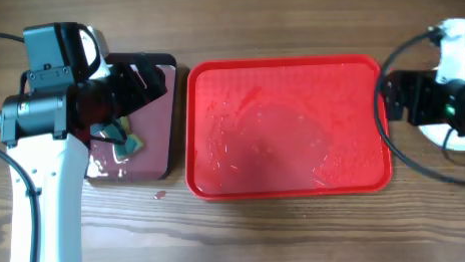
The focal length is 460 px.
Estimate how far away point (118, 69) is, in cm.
63.3
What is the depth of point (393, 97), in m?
0.587
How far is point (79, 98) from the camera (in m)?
0.485
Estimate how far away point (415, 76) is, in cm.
57.0
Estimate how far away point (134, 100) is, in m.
0.640
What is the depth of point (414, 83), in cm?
57.1
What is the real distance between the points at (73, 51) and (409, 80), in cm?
40.8
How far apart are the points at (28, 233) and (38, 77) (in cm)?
18.9
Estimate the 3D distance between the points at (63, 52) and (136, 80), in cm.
12.2
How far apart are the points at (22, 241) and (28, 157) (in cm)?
8.2
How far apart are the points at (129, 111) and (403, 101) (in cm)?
37.6
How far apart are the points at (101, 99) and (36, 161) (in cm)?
15.0
